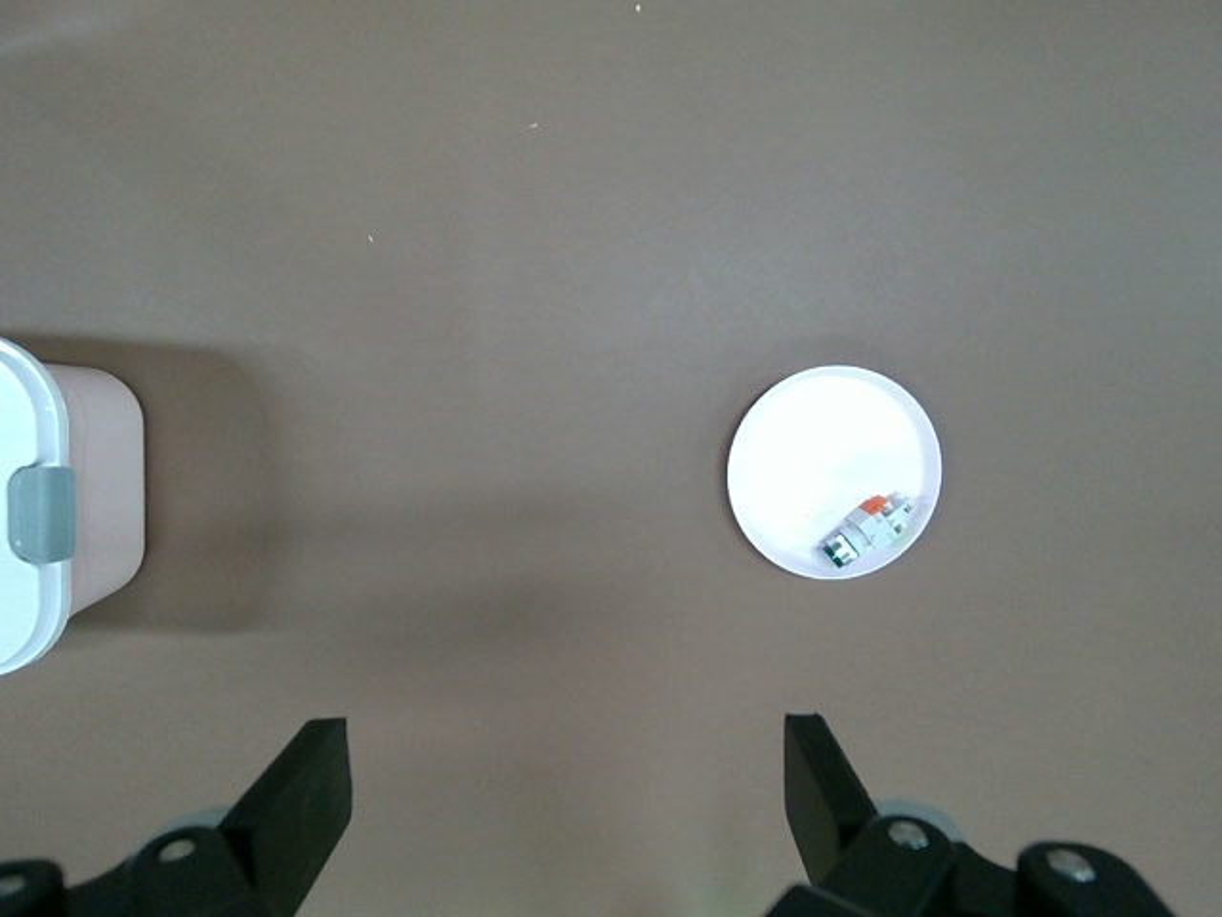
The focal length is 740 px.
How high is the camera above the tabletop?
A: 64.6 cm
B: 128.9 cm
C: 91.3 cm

A

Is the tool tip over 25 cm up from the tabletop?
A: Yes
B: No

A

